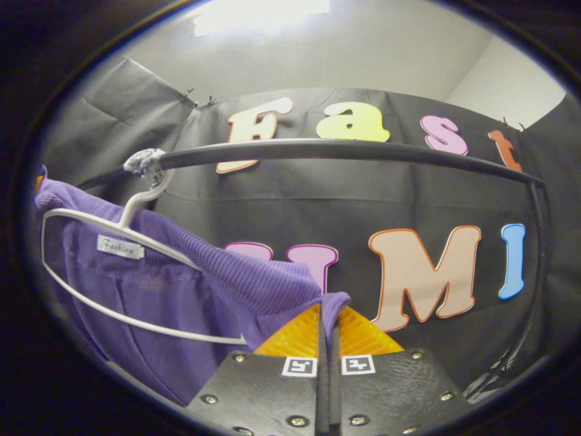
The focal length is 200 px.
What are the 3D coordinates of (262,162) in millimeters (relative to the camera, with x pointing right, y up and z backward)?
(-87, 183, -548)

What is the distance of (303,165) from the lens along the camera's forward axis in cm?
51.4

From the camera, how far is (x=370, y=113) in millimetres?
546

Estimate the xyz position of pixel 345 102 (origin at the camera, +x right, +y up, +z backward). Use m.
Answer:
(0.181, 0.495, -0.586)

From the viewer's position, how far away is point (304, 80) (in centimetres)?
69.5

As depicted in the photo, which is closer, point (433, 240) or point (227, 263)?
point (227, 263)

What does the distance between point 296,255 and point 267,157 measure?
335mm

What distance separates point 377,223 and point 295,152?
0.351 meters

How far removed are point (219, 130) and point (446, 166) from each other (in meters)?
0.749

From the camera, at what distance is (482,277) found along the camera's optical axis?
307 mm

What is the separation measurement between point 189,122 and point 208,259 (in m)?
0.871

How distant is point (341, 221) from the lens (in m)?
0.440

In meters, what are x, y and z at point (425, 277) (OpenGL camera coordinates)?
(0.304, -0.158, -0.347)

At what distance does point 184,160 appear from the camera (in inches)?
5.74

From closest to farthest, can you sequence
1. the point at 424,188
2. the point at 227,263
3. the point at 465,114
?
the point at 227,263
the point at 424,188
the point at 465,114

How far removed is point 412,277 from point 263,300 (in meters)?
0.373

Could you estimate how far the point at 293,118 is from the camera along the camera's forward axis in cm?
59.3

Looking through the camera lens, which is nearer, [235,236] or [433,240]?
[433,240]

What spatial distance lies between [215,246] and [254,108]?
0.574 metres

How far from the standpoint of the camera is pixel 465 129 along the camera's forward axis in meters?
0.470

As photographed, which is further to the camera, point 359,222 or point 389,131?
point 389,131

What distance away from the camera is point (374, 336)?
0.267 ft

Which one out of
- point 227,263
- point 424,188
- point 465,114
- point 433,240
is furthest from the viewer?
point 465,114
